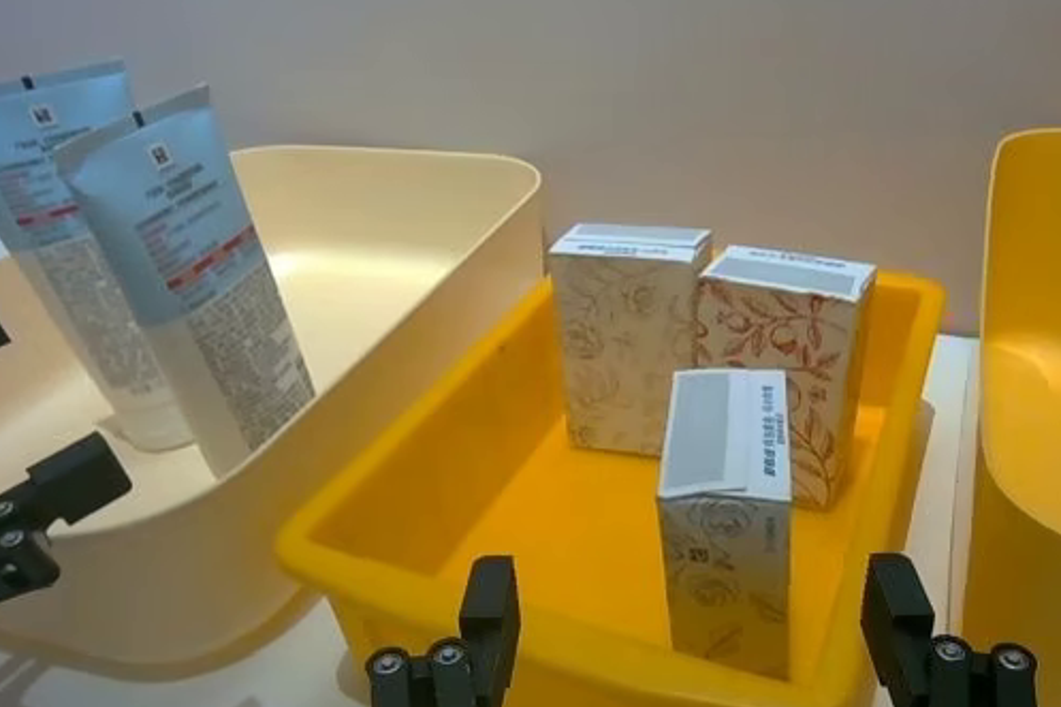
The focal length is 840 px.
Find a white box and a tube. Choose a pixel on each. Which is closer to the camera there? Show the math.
White box: pixel (726, 456), depth ≈ 22.9 cm
Tube: pixel (152, 180), depth ≈ 28.4 cm
Depths: 22.9 < 28.4
Closer to the camera: white box
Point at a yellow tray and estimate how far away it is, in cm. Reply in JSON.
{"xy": [474, 473], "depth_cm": 35.3}
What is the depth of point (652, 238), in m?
0.351
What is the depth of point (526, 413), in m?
0.388
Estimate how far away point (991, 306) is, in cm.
45.0
